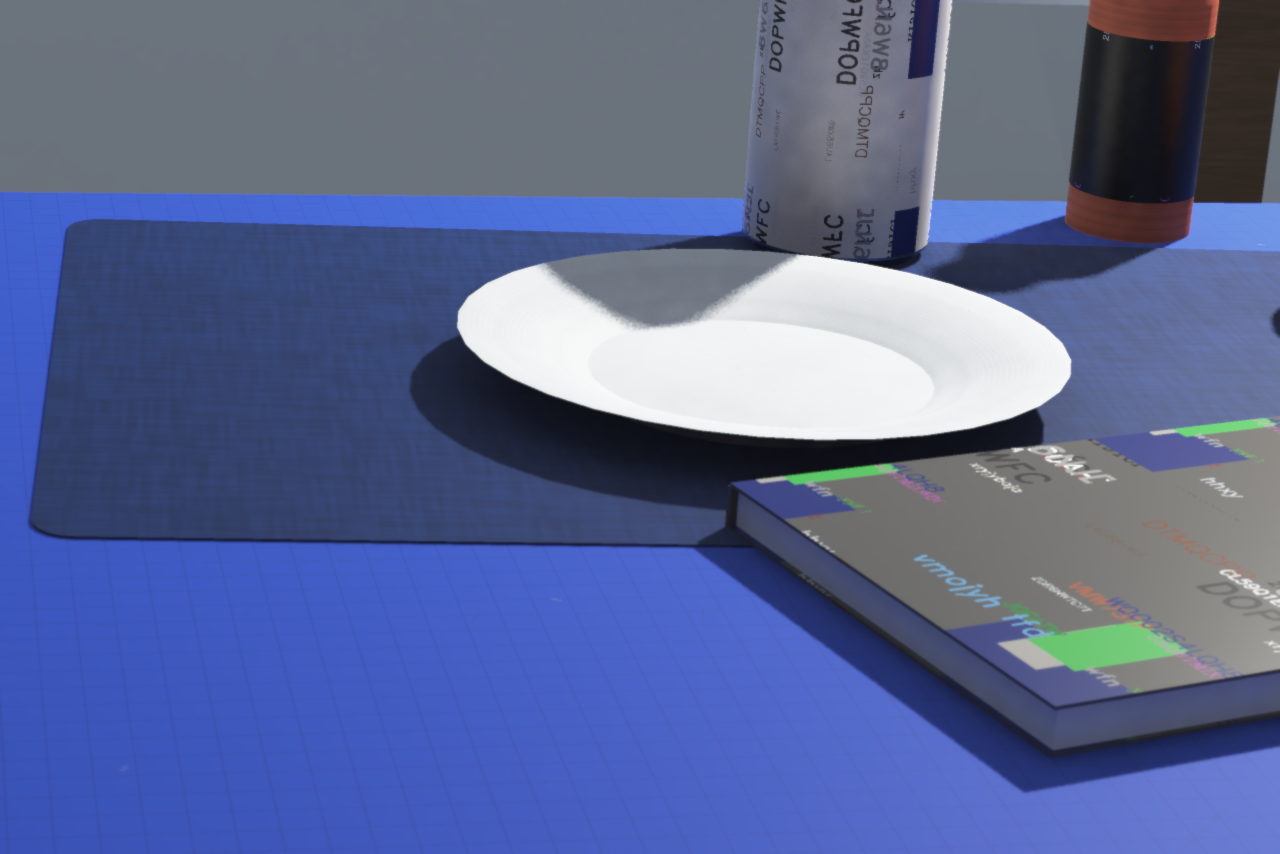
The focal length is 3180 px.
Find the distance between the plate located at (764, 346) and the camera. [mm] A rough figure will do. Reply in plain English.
That's 998 mm.

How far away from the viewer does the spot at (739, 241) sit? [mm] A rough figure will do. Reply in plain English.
That's 1125 mm.

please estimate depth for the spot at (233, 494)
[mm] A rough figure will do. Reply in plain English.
856 mm, roughly.

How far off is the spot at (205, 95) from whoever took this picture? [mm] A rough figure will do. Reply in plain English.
Depth: 4709 mm.

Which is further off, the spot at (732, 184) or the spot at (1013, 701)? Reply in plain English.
The spot at (732, 184).

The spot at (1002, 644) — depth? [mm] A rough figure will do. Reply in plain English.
Depth: 759 mm.

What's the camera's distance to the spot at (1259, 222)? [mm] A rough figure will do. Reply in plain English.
1201 mm from the camera.

